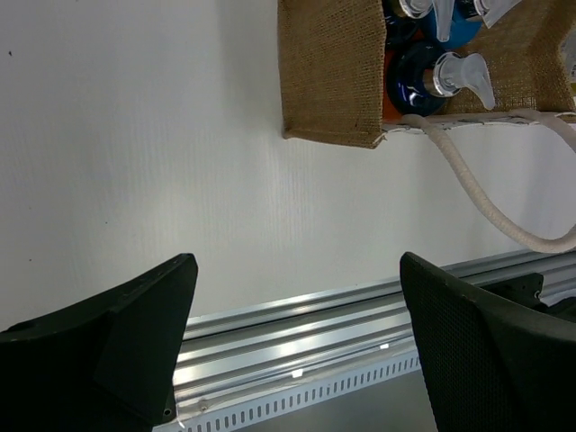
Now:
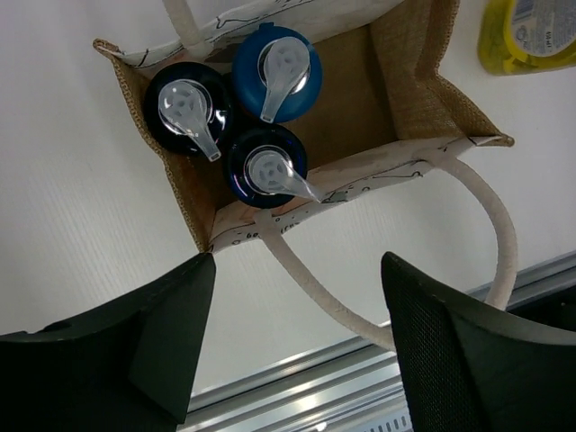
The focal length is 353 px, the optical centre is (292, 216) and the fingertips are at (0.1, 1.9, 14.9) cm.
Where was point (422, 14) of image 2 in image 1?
[539, 8]
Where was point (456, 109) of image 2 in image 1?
[547, 86]
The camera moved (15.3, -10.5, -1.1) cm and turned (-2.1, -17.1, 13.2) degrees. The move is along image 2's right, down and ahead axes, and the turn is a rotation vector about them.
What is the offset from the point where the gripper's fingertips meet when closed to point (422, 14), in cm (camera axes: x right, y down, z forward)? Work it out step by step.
Match in image 1: (539, 8)
Lens distortion: small
With the camera's turn undone = (539, 8) rotated by (2.1, 17.1, -13.2) degrees = (671, -160)
Parallax in x = 671 - 422 = 249 px
Pixels from centre = 671 - 292 = 379 px
Depth = (focal length * move right - pixels from centre * move ahead) / parallax = (353 * 15.3 - 379 * (-1.1)) / 249 = (5400.9 - (-416.9)) / 249 = 5817.8 / 249 = 23.4 cm
Right of the camera ~ 8.7 cm
Down from the camera ~ -13.6 cm
Offset = (right, down, depth) - fingertips = (8.7, -13.6, 23.4) - (0.1, 1.9, 14.9) = (8.6, -15.5, 8.5) cm
Would the fingertips close on that exact spot? no
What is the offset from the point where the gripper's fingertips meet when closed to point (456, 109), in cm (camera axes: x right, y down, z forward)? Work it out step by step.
Match in image 1: (547, 86)
Lens distortion: small
With the camera's turn undone = (547, 86) rotated by (2.1, 17.1, -13.2) degrees = (708, -63)
Parallax in x = 708 - 456 = 252 px
Pixels from centre = 708 - 292 = 416 px
Depth = (focal length * move right - pixels from centre * move ahead) / parallax = (353 * 15.3 - 416 * (-1.1)) / 252 = (5400.9 - (-457.6)) / 252 = 5858.5 / 252 = 23.2 cm
Right of the camera ~ 11.0 cm
Down from the camera ~ -7.2 cm
Offset = (right, down, depth) - fingertips = (11.0, -7.2, 23.2) - (0.1, 1.9, 14.9) = (10.9, -9.1, 8.3) cm
Would the fingertips close on that exact spot? no
